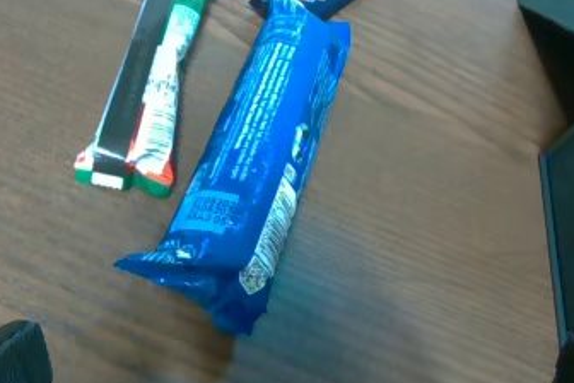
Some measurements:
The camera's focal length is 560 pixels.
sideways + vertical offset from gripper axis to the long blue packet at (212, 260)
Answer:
28 mm to the left, then 41 mm down.
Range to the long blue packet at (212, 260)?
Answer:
Roughly 186 mm.
